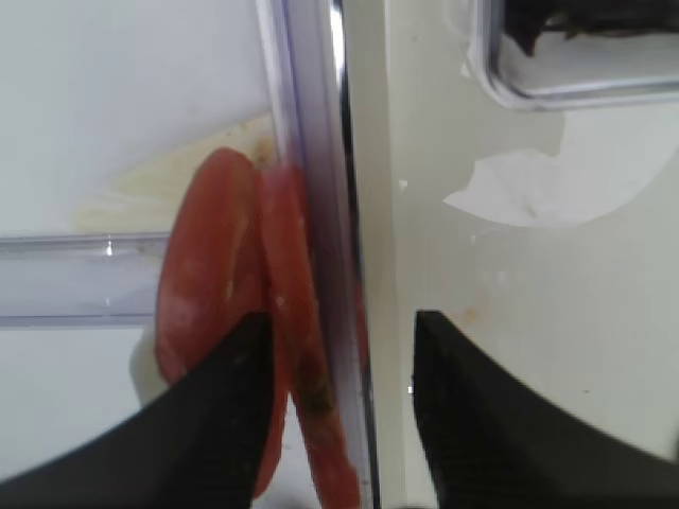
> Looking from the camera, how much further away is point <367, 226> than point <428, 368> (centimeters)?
5.4 centimeters.
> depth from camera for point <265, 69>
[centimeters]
14.1 centimeters.
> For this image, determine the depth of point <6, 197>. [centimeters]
16.7 centimeters.
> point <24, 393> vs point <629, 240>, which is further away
Point <24, 393>.
